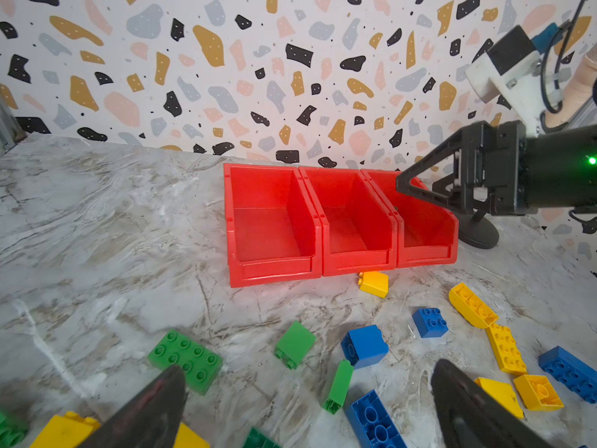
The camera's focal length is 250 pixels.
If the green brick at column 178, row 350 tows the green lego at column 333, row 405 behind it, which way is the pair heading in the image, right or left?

left

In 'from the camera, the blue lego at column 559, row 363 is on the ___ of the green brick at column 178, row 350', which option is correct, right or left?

right

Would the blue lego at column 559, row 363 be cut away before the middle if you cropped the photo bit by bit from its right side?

yes

